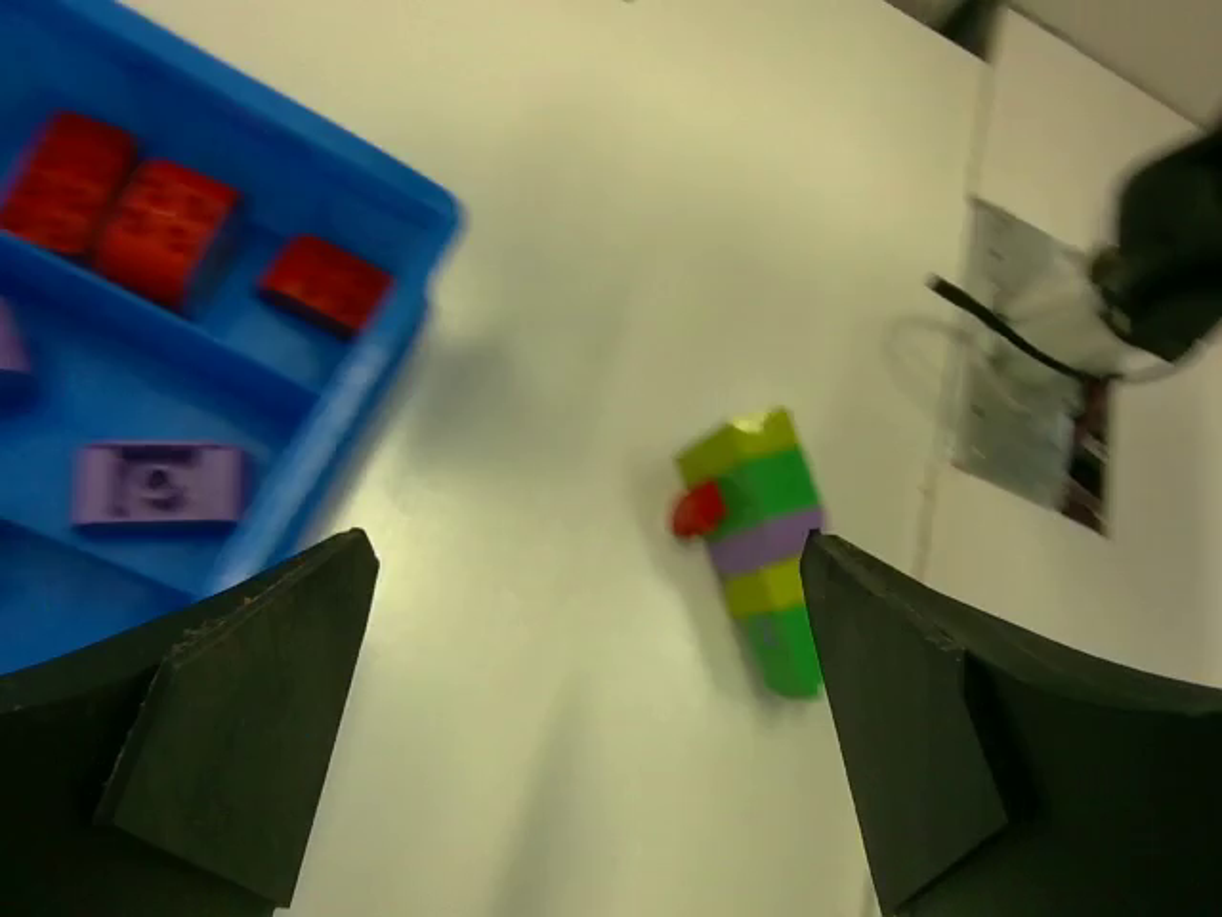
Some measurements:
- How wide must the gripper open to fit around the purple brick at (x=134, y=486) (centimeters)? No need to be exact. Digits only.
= 3
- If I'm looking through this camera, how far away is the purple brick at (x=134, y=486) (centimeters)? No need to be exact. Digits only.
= 28
